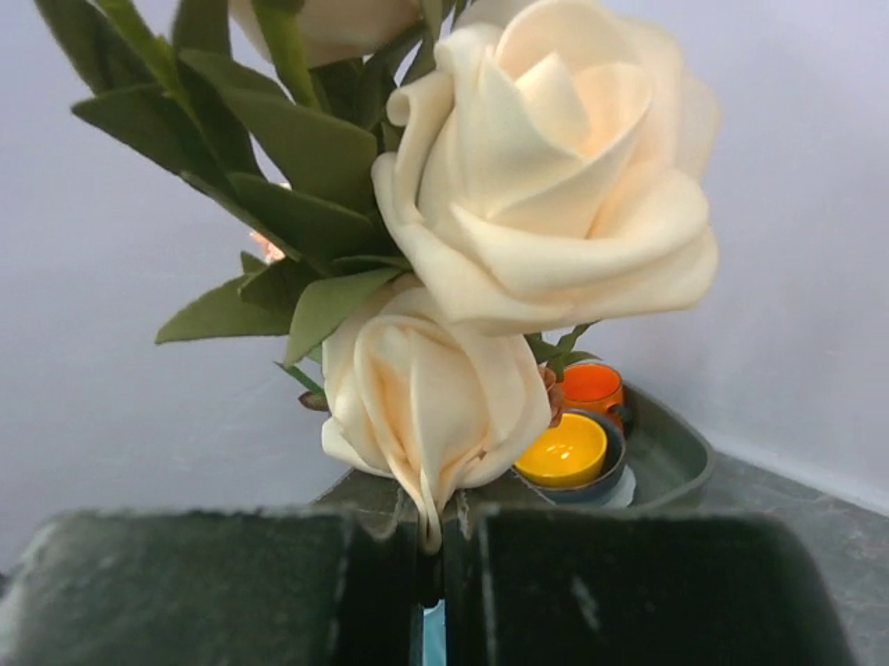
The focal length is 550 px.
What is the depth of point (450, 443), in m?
0.095
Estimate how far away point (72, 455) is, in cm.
52.2
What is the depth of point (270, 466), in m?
0.653
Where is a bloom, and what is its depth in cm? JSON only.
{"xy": [542, 200], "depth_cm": 8.3}
